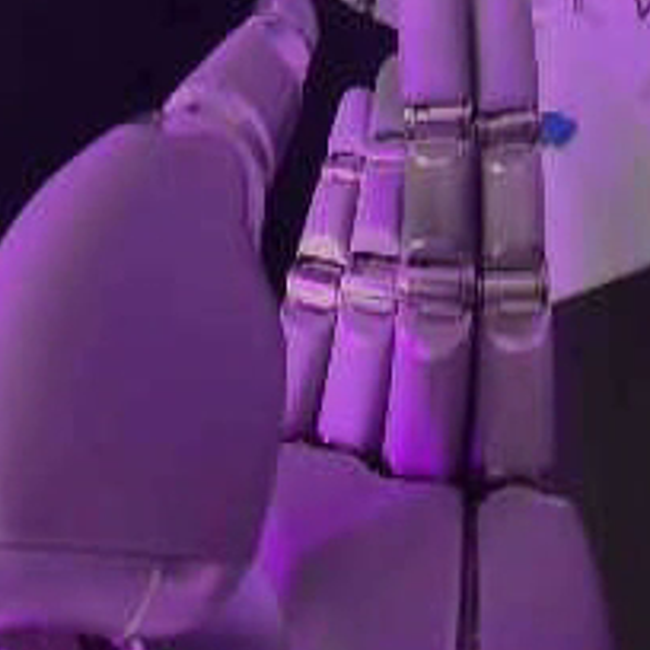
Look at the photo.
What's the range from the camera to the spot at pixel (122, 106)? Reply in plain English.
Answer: Depth: 26.1 inches.
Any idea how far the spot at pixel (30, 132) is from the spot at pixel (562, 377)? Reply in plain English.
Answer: Roughly 35.4 inches.
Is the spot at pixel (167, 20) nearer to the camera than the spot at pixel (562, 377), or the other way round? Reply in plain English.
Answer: Closer: the spot at pixel (562, 377)
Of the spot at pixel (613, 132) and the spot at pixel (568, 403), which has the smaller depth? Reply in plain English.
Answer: The nearer one is the spot at pixel (613, 132).
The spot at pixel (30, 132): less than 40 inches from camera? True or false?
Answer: True.
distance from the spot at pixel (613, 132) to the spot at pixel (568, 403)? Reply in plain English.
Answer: Approximately 4.4 inches.
